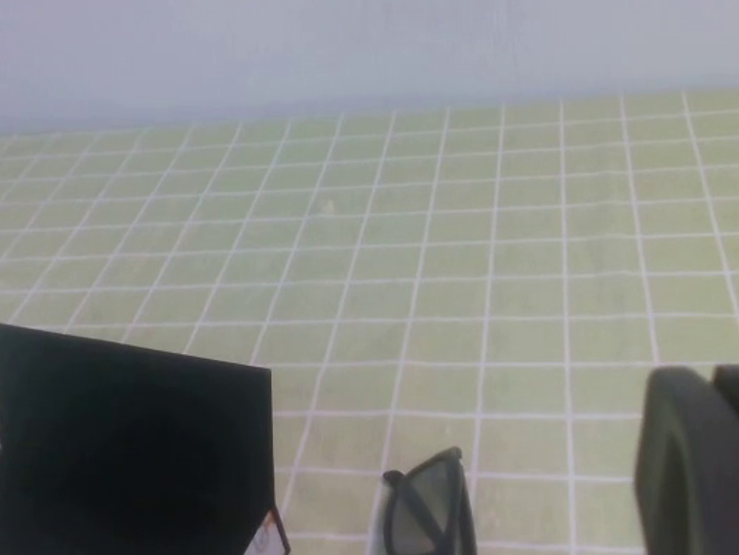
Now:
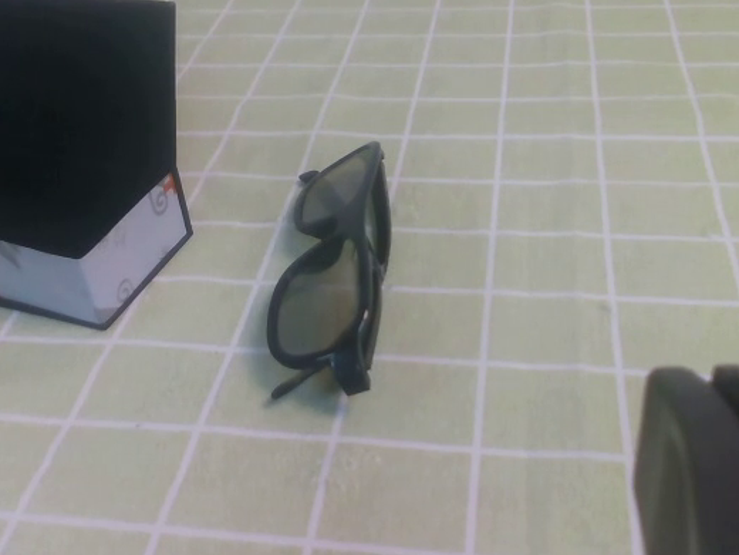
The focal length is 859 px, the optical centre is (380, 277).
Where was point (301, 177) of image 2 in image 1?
[386, 475]
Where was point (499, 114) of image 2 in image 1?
[565, 385]
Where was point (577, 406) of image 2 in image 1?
out of view
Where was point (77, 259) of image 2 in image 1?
out of view
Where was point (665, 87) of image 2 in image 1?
[724, 348]
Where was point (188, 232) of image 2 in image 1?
[286, 550]
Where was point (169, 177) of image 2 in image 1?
[269, 514]
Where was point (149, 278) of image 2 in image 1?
out of view
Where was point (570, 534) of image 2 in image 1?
out of view
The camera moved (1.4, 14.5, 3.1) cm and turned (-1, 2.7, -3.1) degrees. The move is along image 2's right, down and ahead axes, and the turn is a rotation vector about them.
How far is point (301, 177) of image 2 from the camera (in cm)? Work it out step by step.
Match in image 1: (386, 475)
Lens distortion: small
Corrected for the turn = (386, 475) rotated by (1, -2.7, 3.1) degrees = (335, 458)
Disparity in y = 458 − 177 = 281 px
Pixels from centre = 458 − 277 = 181 px
Depth = (focal length × move down − pixels from centre × move ahead) / disparity = (859 × 14.5 − 181 × 3.1) / 281 = (12455.5 − 561.1) / 281 = 11894.4 / 281 = 42.3 cm
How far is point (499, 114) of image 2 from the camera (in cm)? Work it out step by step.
Match in image 1: (565, 385)
Lens distortion: small
Corrected for the turn = (565, 385) rotated by (1, -2.7, 3.1) degrees = (517, 378)
Disparity in y = 378 − 114 = 264 px
Pixels from centre = 378 − 277 = 101 px
Depth = (focal length × move down − pixels from centre × move ahead) / disparity = (859 × 14.5 − 101 × 3.1) / 264 = (12455.5 − 313.1) / 264 = 12142.4 / 264 = 46.0 cm
